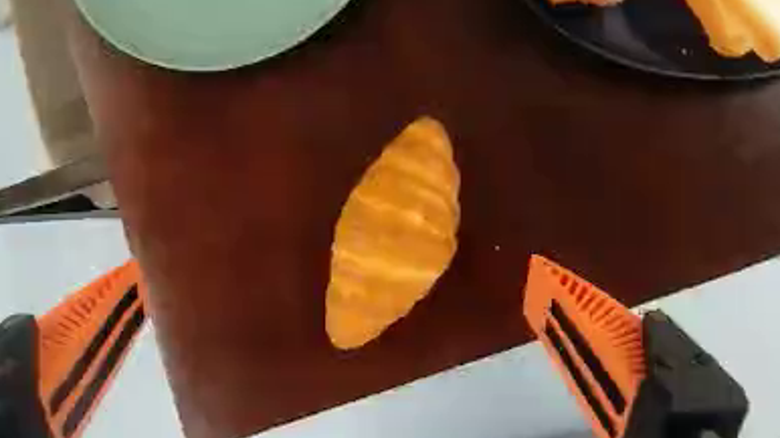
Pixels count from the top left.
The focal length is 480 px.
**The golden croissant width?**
Approximately 6.7 centimeters.

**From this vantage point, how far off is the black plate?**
Approximately 28.3 centimeters.

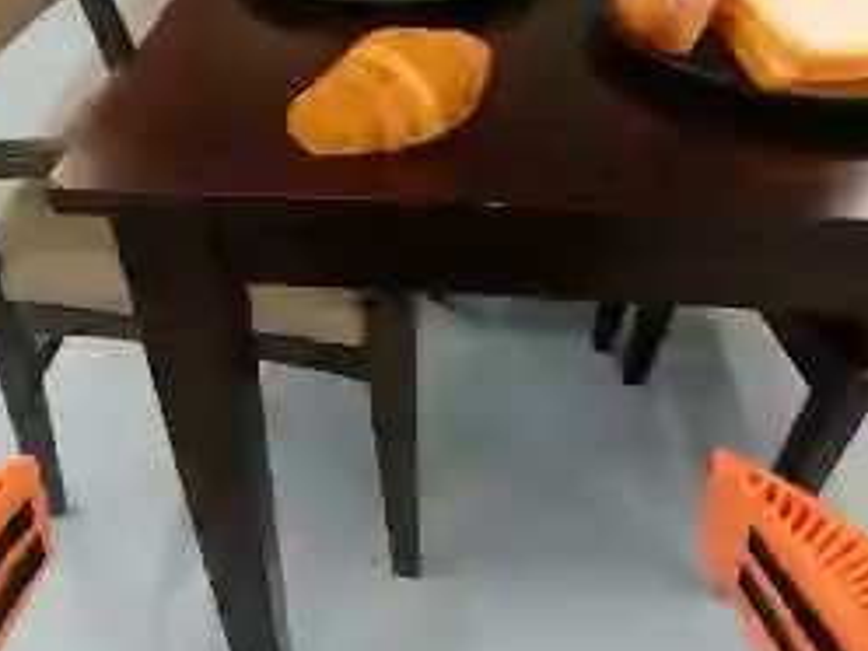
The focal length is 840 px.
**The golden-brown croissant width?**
Approximately 6.8 centimeters.

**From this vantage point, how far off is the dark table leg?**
Approximately 60.1 centimeters.

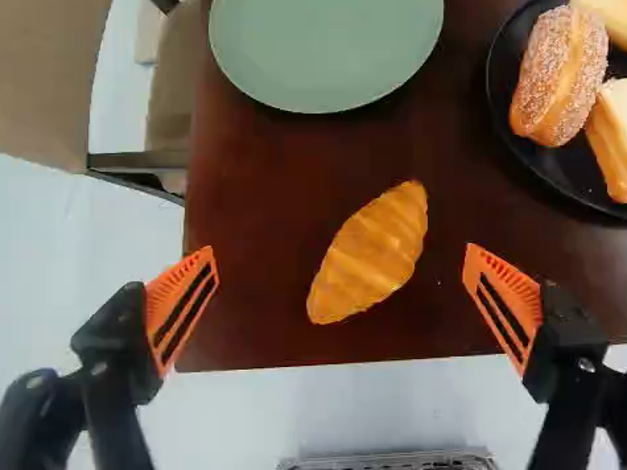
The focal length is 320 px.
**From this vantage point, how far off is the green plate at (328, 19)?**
Approximately 35.4 centimeters.

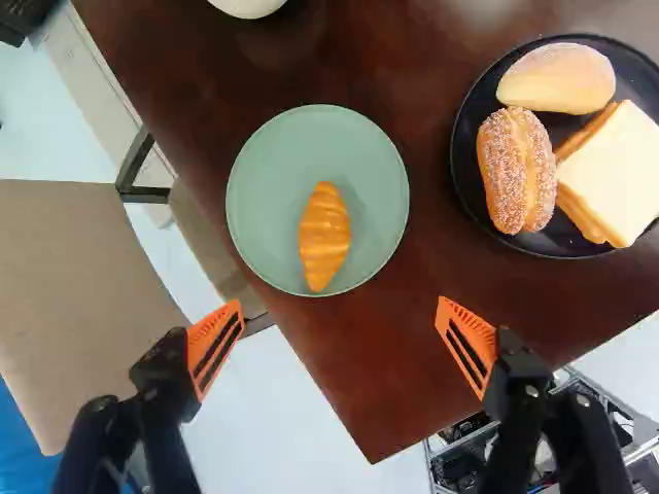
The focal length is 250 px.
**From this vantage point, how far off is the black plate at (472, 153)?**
Approximately 30.6 centimeters.

